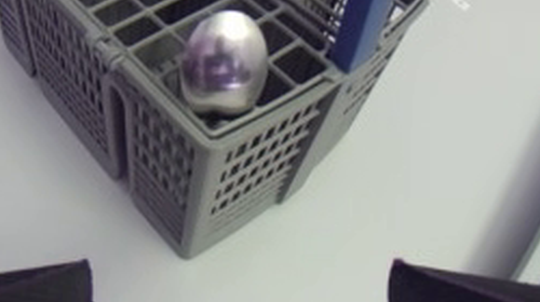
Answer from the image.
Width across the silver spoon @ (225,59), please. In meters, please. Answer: 0.028 m.
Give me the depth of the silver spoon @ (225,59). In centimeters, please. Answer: 15.0 cm.
